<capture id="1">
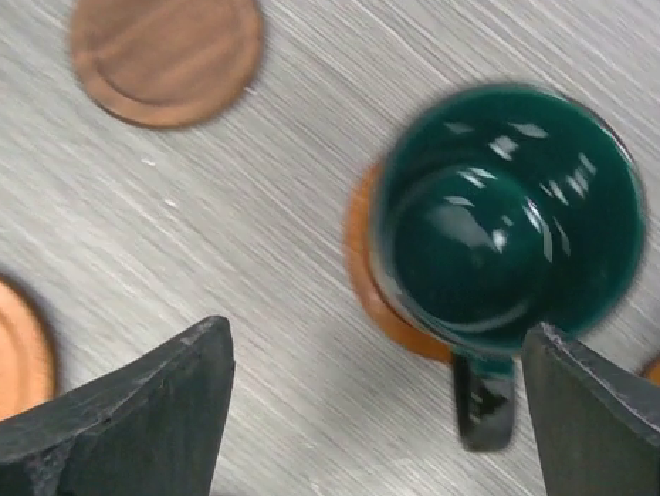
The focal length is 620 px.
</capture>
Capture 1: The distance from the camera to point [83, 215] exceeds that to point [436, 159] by six centimetres.
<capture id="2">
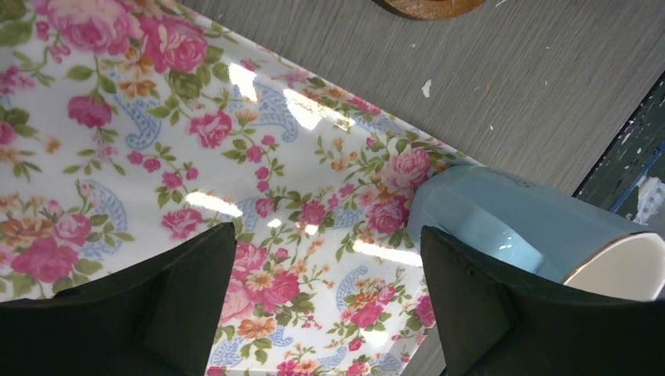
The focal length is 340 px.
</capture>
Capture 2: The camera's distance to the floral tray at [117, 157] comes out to sixteen centimetres.
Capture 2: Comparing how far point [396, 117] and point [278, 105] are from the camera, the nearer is point [278, 105].
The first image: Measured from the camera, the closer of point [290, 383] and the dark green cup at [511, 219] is the dark green cup at [511, 219].
